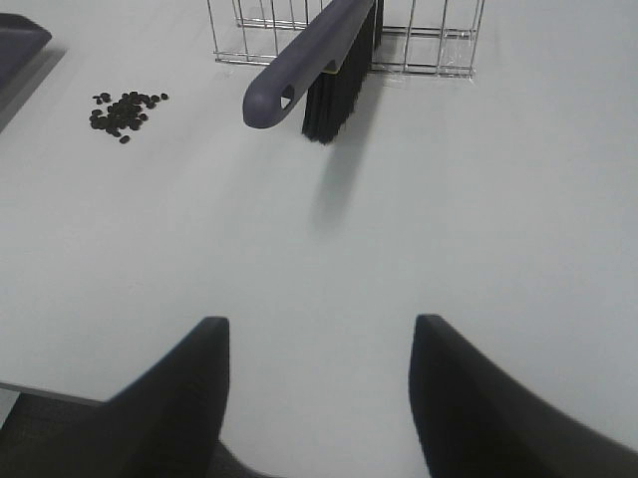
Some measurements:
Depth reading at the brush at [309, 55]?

35.9 centimetres.

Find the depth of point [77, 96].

56.2 centimetres.

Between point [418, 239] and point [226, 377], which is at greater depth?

Point [418, 239].

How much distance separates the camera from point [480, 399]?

8.1 centimetres.

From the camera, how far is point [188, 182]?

47.4 centimetres.

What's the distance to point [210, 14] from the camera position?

62.5 centimetres.

